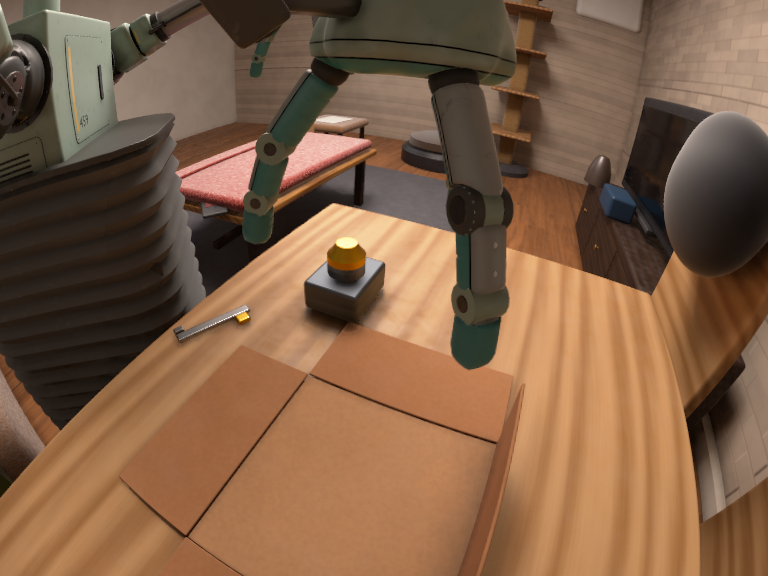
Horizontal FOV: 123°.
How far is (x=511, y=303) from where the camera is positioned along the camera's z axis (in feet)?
1.733

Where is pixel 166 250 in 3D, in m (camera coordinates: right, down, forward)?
(-0.318, -0.055, 0.456)

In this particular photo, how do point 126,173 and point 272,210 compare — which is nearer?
point 272,210

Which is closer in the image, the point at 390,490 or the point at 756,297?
the point at 390,490

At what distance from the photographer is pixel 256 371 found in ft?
1.258

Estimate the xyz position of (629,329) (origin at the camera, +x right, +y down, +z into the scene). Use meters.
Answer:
(0.405, 0.069, 0.494)

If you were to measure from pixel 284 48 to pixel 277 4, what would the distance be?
5.399 meters

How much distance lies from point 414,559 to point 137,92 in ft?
16.723

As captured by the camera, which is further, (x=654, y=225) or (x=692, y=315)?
(x=654, y=225)

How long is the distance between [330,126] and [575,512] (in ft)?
11.102

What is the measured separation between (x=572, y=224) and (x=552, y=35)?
2.257 meters

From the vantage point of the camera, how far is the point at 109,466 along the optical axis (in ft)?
0.845

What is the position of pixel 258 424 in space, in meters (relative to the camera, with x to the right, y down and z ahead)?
(-0.126, 0.137, 0.327)

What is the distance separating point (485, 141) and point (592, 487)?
0.358 m

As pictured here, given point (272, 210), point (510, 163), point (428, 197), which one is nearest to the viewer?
point (272, 210)

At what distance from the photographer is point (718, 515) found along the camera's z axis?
373mm

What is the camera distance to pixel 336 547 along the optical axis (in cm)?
24.0

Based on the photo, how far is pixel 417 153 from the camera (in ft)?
10.802

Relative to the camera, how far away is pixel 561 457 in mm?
318

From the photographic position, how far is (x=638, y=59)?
2.628 m

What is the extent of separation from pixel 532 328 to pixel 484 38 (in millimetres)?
446

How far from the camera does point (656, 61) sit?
7.366ft

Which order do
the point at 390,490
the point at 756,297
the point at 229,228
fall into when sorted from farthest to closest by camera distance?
the point at 229,228
the point at 756,297
the point at 390,490
